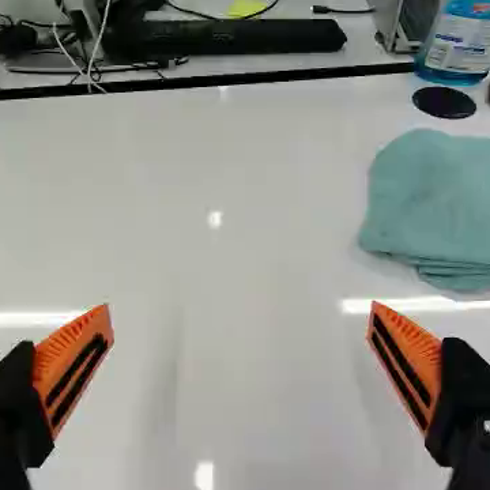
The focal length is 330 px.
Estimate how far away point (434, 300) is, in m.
0.299
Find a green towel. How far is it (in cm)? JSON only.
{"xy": [460, 207], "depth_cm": 31.6}
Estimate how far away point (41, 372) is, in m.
0.125
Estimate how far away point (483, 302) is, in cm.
29.5
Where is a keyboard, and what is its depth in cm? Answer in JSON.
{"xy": [149, 38], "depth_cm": 59.0}
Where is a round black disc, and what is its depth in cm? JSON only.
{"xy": [436, 100], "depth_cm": 49.8}
